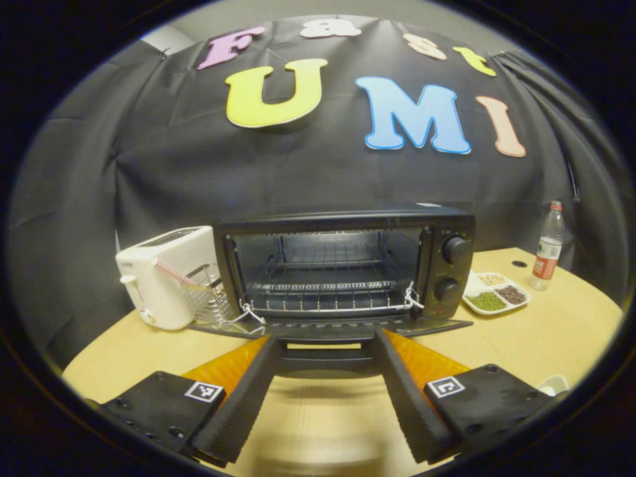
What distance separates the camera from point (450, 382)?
5.6cm

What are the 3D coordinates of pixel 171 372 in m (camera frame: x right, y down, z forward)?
(-0.228, 0.233, 0.201)

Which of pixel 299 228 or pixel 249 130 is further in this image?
pixel 249 130

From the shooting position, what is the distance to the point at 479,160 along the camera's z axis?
0.505 meters

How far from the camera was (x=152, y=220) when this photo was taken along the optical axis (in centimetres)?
59.5

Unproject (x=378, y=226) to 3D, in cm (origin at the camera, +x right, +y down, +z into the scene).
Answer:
(7.2, -1.6, 24.5)

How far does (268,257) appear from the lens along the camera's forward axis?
439 millimetres

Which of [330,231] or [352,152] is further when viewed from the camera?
[352,152]

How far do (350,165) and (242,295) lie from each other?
45.4cm

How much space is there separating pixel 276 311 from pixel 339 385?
0.559 feet

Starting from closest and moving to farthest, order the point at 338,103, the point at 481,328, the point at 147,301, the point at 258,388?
the point at 258,388 → the point at 481,328 → the point at 147,301 → the point at 338,103

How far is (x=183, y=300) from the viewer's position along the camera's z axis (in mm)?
324

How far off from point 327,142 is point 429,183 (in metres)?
0.321

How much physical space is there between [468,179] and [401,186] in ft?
0.814

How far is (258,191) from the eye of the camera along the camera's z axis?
56.6 cm

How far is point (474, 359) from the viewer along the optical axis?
190mm

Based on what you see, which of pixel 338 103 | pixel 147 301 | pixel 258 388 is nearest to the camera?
pixel 258 388

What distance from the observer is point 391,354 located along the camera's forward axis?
103mm

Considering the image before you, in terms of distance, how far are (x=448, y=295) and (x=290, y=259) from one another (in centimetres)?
37.2

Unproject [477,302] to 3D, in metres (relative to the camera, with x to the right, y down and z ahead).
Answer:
(0.305, 0.137, 0.302)

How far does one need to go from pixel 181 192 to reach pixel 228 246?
0.467 metres

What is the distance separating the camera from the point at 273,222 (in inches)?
10.01

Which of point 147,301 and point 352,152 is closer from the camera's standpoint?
point 147,301
